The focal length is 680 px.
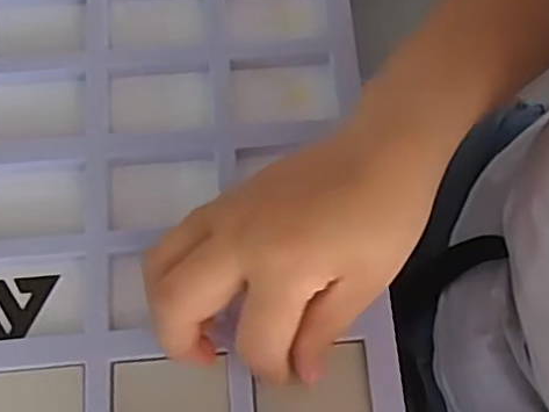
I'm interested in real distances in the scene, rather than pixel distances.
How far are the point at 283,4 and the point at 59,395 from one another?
0.803 ft

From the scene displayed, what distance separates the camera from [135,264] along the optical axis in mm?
336

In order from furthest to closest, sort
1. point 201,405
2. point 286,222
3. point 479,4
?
point 479,4 → point 201,405 → point 286,222

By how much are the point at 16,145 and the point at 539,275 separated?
266 millimetres

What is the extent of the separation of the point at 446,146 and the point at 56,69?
212 mm

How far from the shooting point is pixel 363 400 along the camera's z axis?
306 millimetres

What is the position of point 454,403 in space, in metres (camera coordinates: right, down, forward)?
(0.107, 0.117, 0.391)

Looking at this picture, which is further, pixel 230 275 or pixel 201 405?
pixel 201 405

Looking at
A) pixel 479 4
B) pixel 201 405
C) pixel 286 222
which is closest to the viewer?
pixel 286 222

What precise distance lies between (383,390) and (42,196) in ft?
0.641

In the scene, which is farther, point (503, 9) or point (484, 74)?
point (503, 9)

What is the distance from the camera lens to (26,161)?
13.78 inches

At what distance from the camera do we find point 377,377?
309 mm

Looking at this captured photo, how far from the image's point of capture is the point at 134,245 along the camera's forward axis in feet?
1.097

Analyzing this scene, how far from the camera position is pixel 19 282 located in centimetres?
33.7

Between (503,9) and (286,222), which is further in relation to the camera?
(503,9)

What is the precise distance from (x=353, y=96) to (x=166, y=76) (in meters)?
0.103

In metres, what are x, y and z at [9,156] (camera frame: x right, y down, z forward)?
(-0.134, -0.025, 0.351)

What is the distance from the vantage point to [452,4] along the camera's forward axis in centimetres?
34.9

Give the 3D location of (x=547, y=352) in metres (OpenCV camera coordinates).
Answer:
(0.127, 0.068, 0.308)

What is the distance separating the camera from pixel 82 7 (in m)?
0.398

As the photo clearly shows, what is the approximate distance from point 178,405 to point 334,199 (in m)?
0.122

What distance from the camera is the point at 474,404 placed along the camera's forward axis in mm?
372
